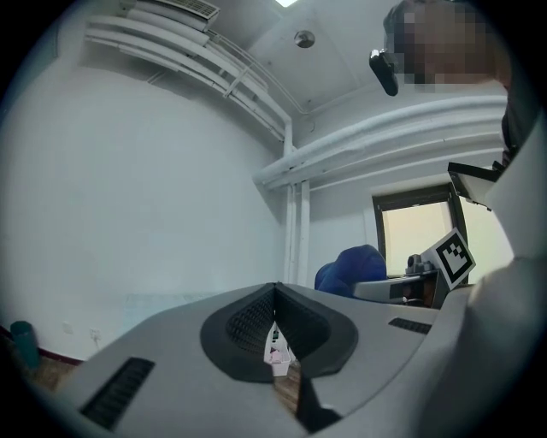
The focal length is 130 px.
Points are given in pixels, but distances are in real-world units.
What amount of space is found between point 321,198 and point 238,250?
1089 millimetres

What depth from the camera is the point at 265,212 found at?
1.615 m

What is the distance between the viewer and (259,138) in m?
1.710

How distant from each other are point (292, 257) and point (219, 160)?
1.264m

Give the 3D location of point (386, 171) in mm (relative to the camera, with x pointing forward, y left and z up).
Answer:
(1005, -1128, 484)

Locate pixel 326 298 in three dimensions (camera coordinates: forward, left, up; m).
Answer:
(0.072, -0.033, -0.051)

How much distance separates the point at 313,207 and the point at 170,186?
1.458 m

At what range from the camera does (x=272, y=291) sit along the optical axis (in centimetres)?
10.3

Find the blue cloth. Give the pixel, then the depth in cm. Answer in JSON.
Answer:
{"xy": [350, 267], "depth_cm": 16.2}

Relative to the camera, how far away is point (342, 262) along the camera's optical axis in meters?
0.172

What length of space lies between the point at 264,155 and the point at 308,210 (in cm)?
106.2

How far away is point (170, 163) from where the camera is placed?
0.864m

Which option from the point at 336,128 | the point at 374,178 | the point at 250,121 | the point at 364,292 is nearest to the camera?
the point at 364,292

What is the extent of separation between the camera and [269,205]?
1682mm

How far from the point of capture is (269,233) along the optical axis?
1.616 meters

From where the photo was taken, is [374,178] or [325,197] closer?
[374,178]

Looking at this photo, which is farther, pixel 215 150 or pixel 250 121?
pixel 250 121

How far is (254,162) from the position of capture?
1.576 meters
